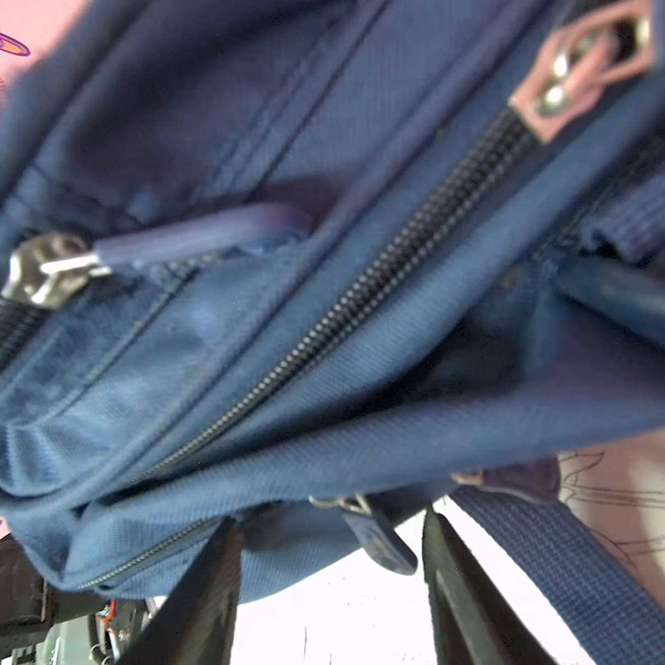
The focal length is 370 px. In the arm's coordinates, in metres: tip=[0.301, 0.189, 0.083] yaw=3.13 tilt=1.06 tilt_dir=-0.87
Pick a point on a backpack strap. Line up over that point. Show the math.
Backpack strap: pixel (622, 627)
Where the gripper would land: (359, 533)
Error right in the picture ~ 0.042 m
Error up in the picture ~ -0.023 m
Picture right, in the arm's axes = (cos(yaw), sin(yaw)) = (cos(3.13), sin(3.13)) = (-1.000, 0.012)
Picture up, in the arm's axes = (-sin(yaw), cos(yaw)) = (-0.012, -1.000)
Move = error right * picture right + error up * picture up = 0.042 * (-1.000, 0.012) + (-0.023) * (-0.012, -1.000) = (-0.042, 0.024) m
Target = tip + move = (0.301, 0.189) + (-0.042, 0.024) = (0.259, 0.213) m
Length of the move = sqrt((-0.042)**2 + 0.024**2) = 0.048 m
Lined up before the move (within 0.02 m)? 0.048 >= 0.02, so no
